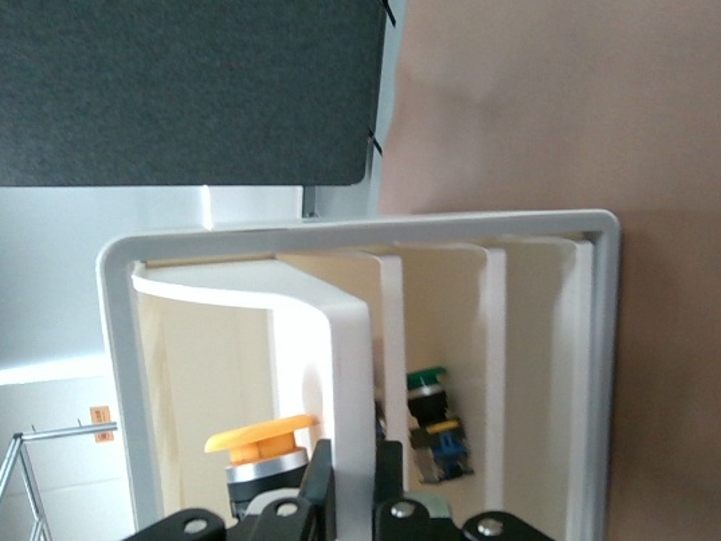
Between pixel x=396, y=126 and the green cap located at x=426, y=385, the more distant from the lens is pixel x=396, y=126.
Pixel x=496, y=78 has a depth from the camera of 45 cm.
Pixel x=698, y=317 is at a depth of 27 cm.
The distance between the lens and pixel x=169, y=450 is 27 cm.
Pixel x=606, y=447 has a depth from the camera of 33 cm.
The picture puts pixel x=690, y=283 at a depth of 27 cm.
